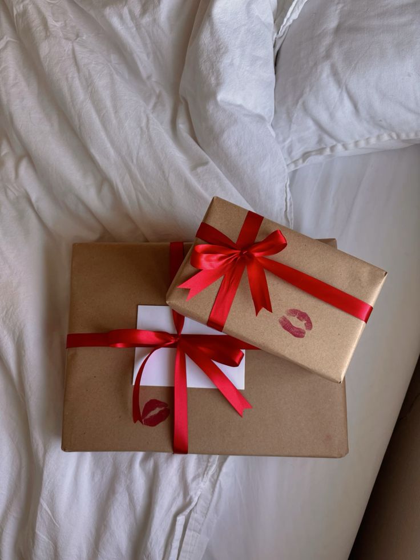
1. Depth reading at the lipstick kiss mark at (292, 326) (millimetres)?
1069mm
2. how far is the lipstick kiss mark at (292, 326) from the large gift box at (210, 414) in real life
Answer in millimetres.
180mm
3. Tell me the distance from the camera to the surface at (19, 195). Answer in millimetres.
1249mm
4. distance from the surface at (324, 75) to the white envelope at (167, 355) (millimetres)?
468mm
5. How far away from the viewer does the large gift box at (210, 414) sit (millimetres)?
1135mm
